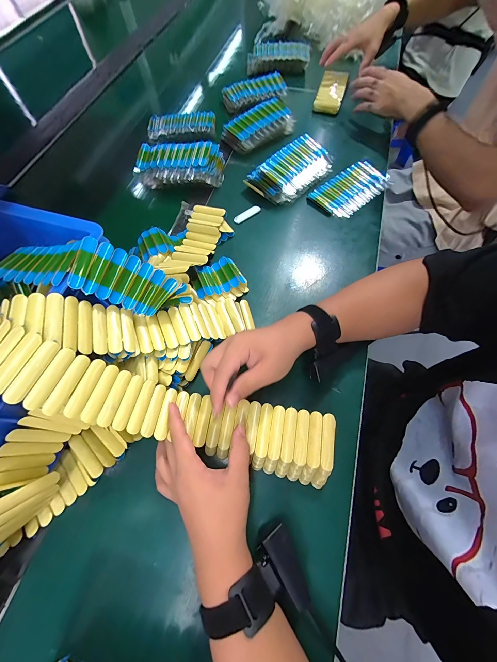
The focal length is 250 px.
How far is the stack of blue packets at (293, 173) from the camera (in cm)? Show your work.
Edge pixels: (260, 195), (322, 147)
Physical span ≈ 16.4 cm
Span in pixels = √((322 − 260)² + (195 − 147)²) = 78 px
Distance = focal length × physical span / span in pixels = 250 × 16.4 / 78 = 52.6 cm
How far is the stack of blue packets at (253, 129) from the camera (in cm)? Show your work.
Edge pixels: (223, 141), (290, 110)
Physical span ≈ 17.0 cm
Span in pixels = √((290 − 223)² + (141 − 110)²) = 74 px
Distance = focal length × physical span / span in pixels = 250 × 17.0 / 74 = 57.4 cm
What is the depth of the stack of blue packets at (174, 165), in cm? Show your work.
Edge pixels: (134, 167), (225, 164)
Physical span ≈ 19.0 cm
Span in pixels = √((225 − 134)² + (167 − 164)²) = 91 px
Distance = focal length × physical span / span in pixels = 250 × 19.0 / 91 = 52.2 cm
